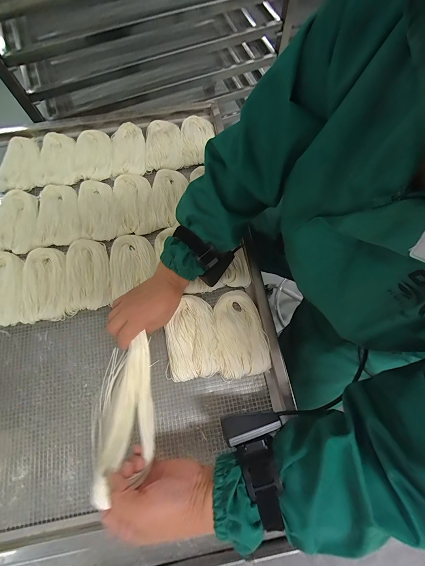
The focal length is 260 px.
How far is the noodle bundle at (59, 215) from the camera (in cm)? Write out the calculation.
Edge pixels: (59, 185), (59, 246)
Actual size ≈ 12.5 cm
Apparent size = 246 − 185 = 61 px
Depth = focal length × actual size ÷ apparent size = 260 × 12.5 ÷ 61 = 53.3 cm
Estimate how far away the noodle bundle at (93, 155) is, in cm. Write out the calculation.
Edge pixels: (93, 129), (93, 179)
Actual size ≈ 11.3 cm
Apparent size = 179 − 129 = 50 px
Depth = focal length × actual size ÷ apparent size = 260 × 11.3 ÷ 50 = 58.8 cm
